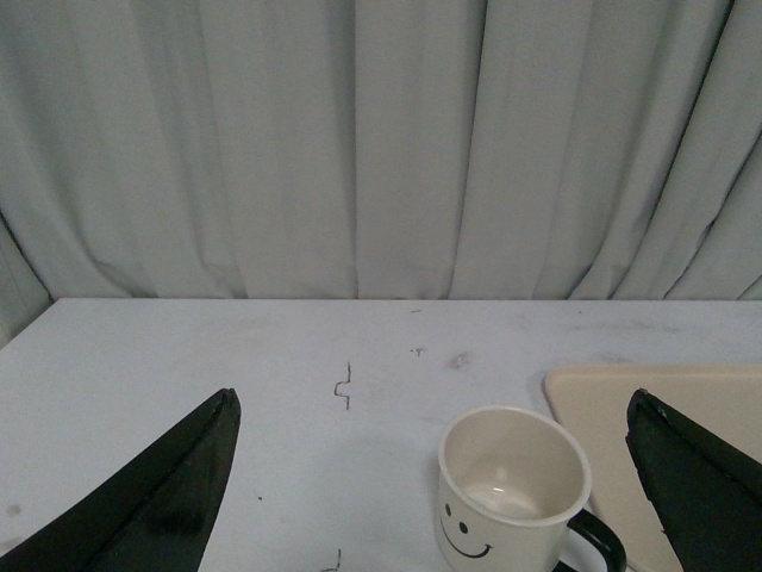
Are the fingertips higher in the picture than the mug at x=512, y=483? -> Yep.
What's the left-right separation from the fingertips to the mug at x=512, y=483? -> Just about 98 millimetres right.
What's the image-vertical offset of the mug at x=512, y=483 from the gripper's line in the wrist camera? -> That's 253 millimetres down, gripper frame.
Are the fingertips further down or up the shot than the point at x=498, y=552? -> In the shot, the fingertips appear further up.
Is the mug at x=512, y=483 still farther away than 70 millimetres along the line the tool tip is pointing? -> yep
